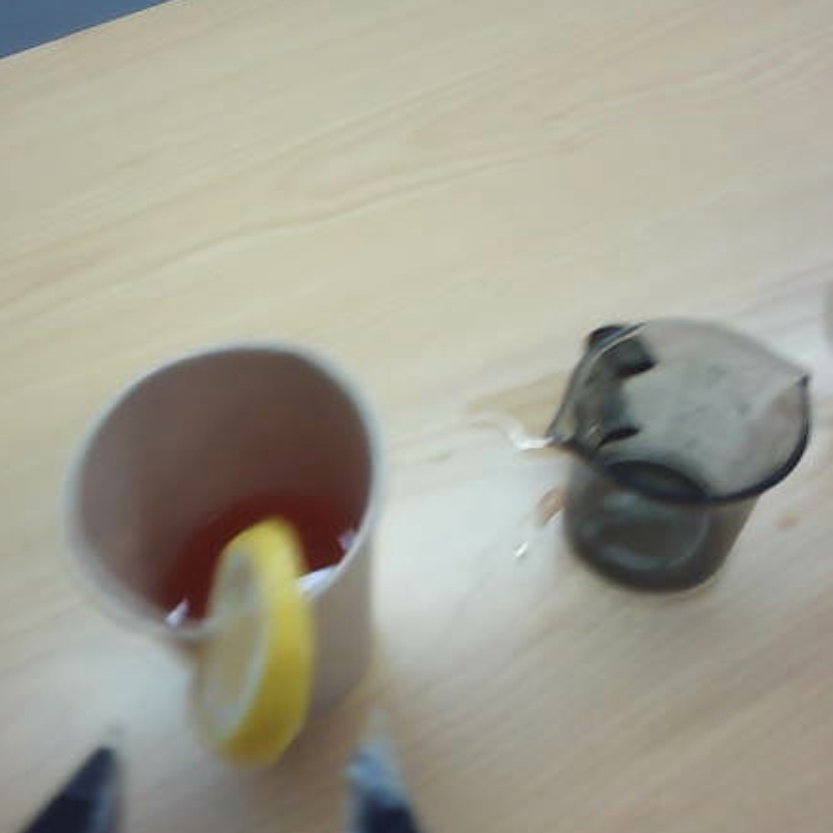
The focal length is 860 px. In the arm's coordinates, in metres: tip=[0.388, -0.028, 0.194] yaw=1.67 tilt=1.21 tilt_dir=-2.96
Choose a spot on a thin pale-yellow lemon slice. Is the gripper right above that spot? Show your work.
Thin pale-yellow lemon slice: at (256, 641)
Spot straight below the gripper: below the picture
Offset right in the picture ≈ -0.012 m
Offset up in the picture ≈ 0.040 m
Picture right, in the arm's axes = (cos(yaw), sin(yaw)) = (cos(1.67), sin(1.67)) = (-0.099, 0.995)
Picture up, in the arm's axes = (-sin(yaw), cos(yaw)) = (-0.995, -0.099)
Move = offset right * picture right + offset up * picture up = -0.012 * (-0.099, 0.995) + 0.040 * (-0.995, -0.099) = (-0.039, -0.016) m
Goal = tip + move = (0.388, -0.028) + (-0.039, -0.016) = (0.349, -0.044) m
Length of the move = sqrt((-0.039)^2 + (-0.016)^2) = 0.042 m
Lined up (within 0.02 m)? 0.042 >= 0.02, so no
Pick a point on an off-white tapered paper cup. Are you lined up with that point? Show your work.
Off-white tapered paper cup: at (233, 502)
Spot straight below the gripper: below the picture
Offset right in the picture ≈ -0.039 m
Offset up in the picture ≈ 0.115 m
Picture right, in the arm's axes = (cos(yaw), sin(yaw)) = (cos(1.67), sin(1.67)) = (-0.099, 0.995)
Picture up, in the arm's axes = (-sin(yaw), cos(yaw)) = (-0.995, -0.099)
Move = offset right * picture right + offset up * picture up = -0.039 * (-0.099, 0.995) + 0.115 * (-0.995, -0.099) = (-0.111, -0.050) m
Goal = tip + move = (0.388, -0.028) + (-0.111, -0.050) = (0.277, -0.078) m
Length of the move = sqrt((-0.111)^2 + (-0.050)^2) = 0.122 m
Lined up (within 0.02 m)? 0.122 >= 0.02, so no
